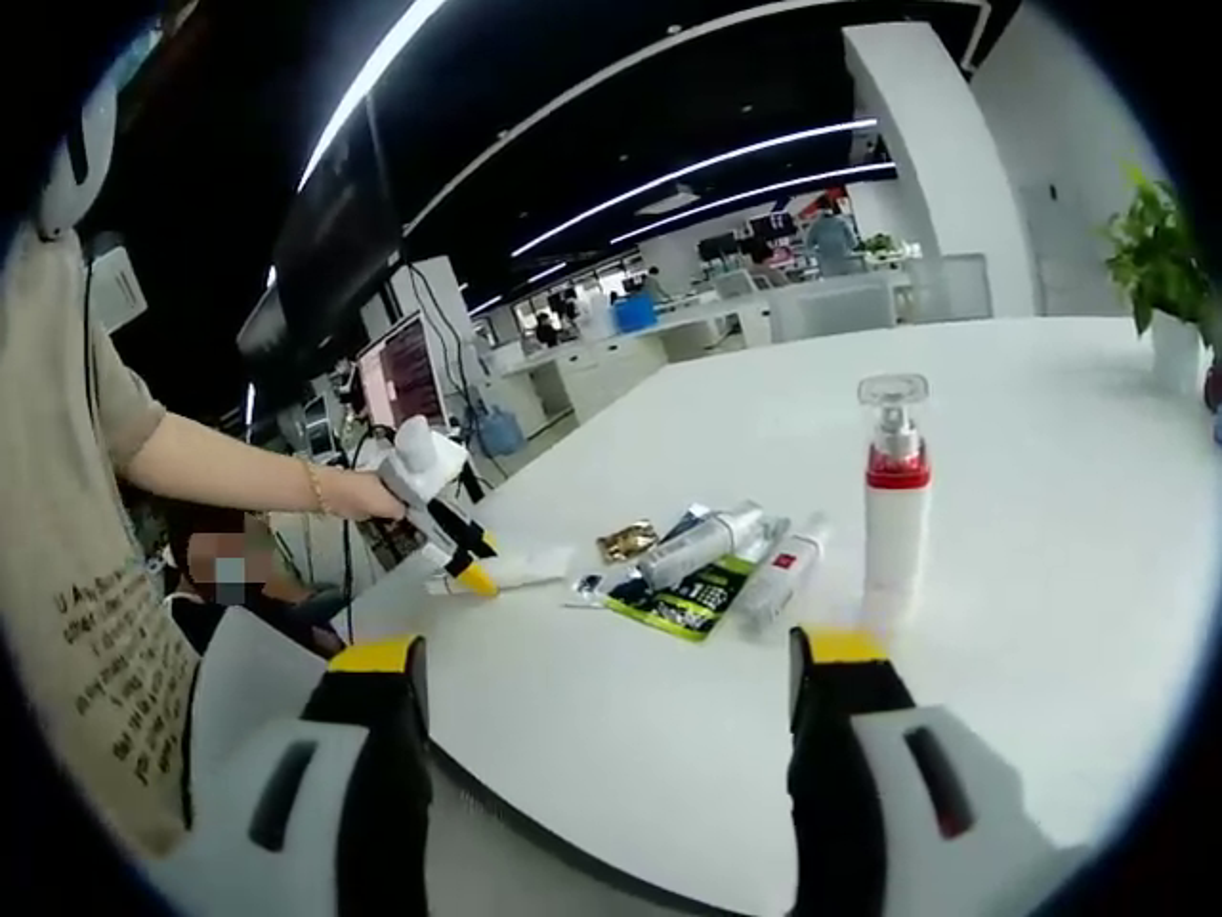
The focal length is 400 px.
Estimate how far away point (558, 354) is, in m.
3.17
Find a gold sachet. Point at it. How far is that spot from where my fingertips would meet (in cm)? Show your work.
Where the fingertips would meet: at (640, 621), depth ≈ 12.8 cm
Gold sachet: at (625, 543), depth ≈ 43.1 cm
Forward = object depth - fingertip depth = 43.1 - 12.8 = 30.3 cm
Right of the fingertips ≈ 0.9 cm
Down from the fingertips ≈ 3.8 cm
Straight-line distance = √(forward² + right² + down²) = √(30.3² + 0.9² + 3.8²) = 30.6 cm
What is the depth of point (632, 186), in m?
4.02
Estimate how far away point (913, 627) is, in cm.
19.2
